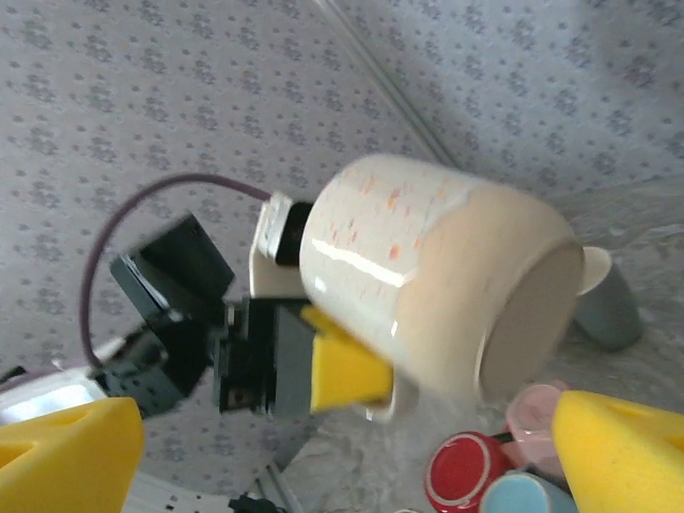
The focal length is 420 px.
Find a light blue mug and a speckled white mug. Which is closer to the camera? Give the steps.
Light blue mug: pixel (518, 492), depth ≈ 31.1 cm
Speckled white mug: pixel (447, 269), depth ≈ 14.0 cm
Comparison: 14.0 < 31.1
Closer: speckled white mug
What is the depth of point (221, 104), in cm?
78.5
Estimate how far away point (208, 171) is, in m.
0.77
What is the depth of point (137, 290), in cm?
29.4
